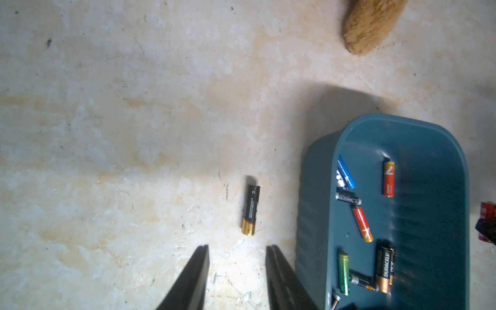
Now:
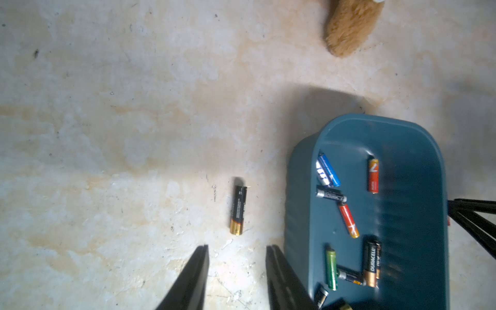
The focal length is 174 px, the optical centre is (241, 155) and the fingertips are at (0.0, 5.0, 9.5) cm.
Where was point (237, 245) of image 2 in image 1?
[248, 245]
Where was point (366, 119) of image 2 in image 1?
[389, 120]
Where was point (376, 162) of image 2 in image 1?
[392, 164]
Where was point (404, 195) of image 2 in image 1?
[422, 200]
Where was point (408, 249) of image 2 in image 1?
[424, 255]
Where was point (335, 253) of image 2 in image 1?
[348, 257]
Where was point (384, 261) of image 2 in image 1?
[398, 267]
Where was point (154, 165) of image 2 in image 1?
[166, 161]
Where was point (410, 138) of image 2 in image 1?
[432, 140]
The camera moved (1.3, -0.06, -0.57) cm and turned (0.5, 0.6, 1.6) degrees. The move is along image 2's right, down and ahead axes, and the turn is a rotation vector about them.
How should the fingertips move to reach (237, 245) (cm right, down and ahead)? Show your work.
In image 1: (248, 245)
Lens distortion: small
Without the rotation = (248, 245) rotated by (-0.5, -0.6, -1.6) degrees = (249, 247)
Shift in x = 249 - 237 = 12 px
Pixels from centre = 249 - 241 = 8 px
Depth = (focal length · move right - pixels from centre · move ahead) / shift = (174 · 1.3 - 8 · (-0.57)) / 12 = (226.2 - (-4.56)) / 12 = 230.76 / 12 = 19.2 cm
Right of the camera ≈ -0.4 cm
Down from the camera ≈ 9.3 cm
From the fingertips = (right, down, depth) - fingertips = (-0.4, 9.3, 19.2) - (0.0, 5.0, 9.5) = (-0.4, 4.3, 9.7) cm
Between the fingers? no
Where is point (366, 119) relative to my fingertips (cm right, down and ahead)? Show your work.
In image 1: (389, 120)
Lens distortion: small
Without the rotation = (389, 120) rotated by (-0.5, -0.6, -1.6) degrees = (385, 118)
Shift in x = 385 - 366 = 19 px
Pixels from centre = 385 - 241 = 144 px
Depth = (focal length · move right - pixels from centre · move ahead) / shift = (174 · 1.3 - 144 · (-0.57)) / 19 = (226.2 - (-82.08)) / 19 = 308.28 / 19 = 16.2 cm
Right of the camera ≈ 11.7 cm
Down from the camera ≈ -3.1 cm
From the fingertips = (right, down, depth) - fingertips = (11.7, -3.1, 16.2) - (0.0, 5.0, 9.5) = (11.7, -8.1, 6.7) cm
Between the fingers? no
